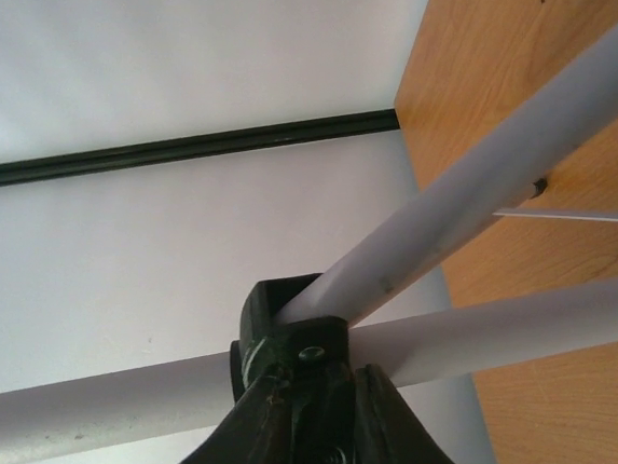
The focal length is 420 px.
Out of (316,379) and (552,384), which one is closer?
(316,379)

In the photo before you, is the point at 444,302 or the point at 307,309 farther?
the point at 444,302

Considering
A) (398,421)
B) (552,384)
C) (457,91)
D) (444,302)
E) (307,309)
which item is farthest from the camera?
(444,302)

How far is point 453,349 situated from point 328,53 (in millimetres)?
571

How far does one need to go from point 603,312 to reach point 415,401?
58.9 cm

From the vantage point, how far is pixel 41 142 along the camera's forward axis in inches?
27.03

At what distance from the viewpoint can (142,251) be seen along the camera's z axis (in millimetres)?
708

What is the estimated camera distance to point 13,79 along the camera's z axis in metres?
0.55

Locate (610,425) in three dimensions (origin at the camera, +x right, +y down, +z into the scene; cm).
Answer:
(23.7, 15.2, 32.1)

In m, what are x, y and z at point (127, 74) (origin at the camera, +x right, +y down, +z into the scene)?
(-0.245, -0.213, 0.575)

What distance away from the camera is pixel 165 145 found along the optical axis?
2.449 feet

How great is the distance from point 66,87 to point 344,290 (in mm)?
633

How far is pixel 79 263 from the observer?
699 millimetres

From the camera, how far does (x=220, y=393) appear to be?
4.07 inches

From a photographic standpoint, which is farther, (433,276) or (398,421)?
(433,276)

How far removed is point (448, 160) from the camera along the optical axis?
1.789 ft

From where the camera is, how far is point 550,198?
35.4 centimetres

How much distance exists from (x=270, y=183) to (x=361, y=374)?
2.241ft

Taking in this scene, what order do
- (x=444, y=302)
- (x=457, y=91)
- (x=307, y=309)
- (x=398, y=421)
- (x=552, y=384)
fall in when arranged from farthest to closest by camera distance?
(x=444, y=302), (x=457, y=91), (x=552, y=384), (x=307, y=309), (x=398, y=421)

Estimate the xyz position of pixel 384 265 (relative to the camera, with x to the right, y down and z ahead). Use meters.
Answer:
(0.015, 0.007, 0.083)

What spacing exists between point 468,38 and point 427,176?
216 millimetres

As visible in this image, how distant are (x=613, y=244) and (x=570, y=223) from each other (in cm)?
4.4

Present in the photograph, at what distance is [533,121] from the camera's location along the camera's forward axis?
0.08 metres
